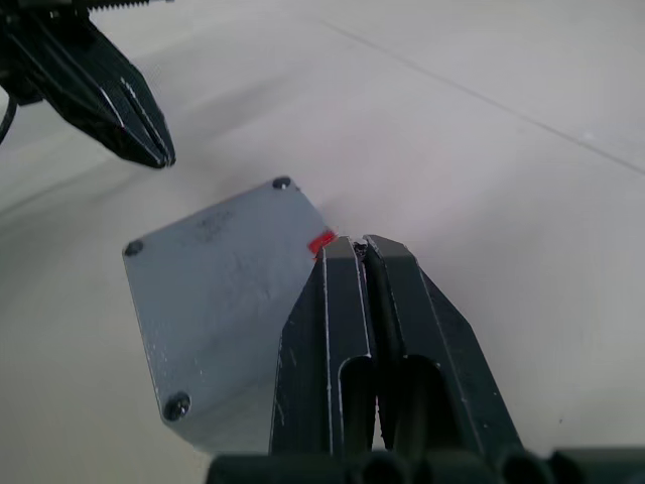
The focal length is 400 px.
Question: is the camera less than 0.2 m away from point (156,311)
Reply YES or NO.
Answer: YES

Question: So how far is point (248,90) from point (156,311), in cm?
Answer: 25.5 cm

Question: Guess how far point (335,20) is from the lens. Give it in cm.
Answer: 40.0 cm

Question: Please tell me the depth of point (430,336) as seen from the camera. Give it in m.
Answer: 0.062 m

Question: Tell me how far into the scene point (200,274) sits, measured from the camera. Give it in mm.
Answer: 123 mm

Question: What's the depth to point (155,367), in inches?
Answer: 4.1 in

